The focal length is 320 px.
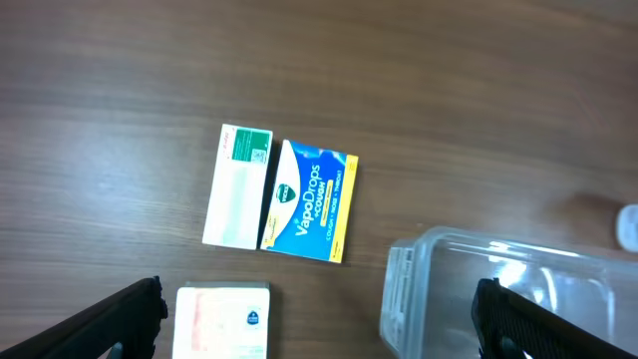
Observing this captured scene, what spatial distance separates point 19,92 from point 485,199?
519 mm

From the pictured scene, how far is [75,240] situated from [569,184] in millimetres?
568

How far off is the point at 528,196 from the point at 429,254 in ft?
0.735

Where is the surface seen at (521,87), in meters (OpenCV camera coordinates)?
(0.271, -0.125, 0.429)

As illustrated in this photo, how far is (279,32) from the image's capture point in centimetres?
38.4

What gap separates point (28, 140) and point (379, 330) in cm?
40.2

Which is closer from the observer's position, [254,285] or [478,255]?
[254,285]

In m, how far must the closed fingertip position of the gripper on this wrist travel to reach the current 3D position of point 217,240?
0.232

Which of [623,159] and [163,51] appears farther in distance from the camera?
[623,159]

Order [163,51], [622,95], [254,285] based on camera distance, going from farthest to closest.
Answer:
[622,95], [163,51], [254,285]

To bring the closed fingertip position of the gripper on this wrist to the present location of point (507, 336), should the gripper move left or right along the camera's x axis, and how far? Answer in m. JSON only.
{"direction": "right", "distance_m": 0.048}

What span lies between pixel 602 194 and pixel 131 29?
0.611m

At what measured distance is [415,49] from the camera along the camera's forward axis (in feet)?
1.351

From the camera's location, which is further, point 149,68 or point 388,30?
point 388,30

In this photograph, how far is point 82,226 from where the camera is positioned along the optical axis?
1.013ft

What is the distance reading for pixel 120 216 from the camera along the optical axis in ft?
1.038

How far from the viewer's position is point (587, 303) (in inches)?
15.16

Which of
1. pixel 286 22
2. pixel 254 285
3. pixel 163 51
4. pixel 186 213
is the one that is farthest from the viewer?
pixel 286 22

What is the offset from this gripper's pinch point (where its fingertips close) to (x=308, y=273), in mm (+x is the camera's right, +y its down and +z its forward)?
(-10, 63, 242)

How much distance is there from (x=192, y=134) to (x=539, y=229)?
1.385ft

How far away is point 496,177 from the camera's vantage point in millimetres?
397

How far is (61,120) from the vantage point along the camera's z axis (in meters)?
0.324

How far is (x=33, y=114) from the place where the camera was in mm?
321

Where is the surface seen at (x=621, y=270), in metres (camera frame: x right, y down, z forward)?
(0.379, 0.113, 0.402)

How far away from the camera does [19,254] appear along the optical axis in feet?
0.969

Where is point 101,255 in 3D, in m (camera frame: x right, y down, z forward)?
(-0.209, 0.072, 0.307)

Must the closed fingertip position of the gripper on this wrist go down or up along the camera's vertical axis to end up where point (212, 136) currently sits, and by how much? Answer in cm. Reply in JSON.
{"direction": "up", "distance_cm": 8.1}
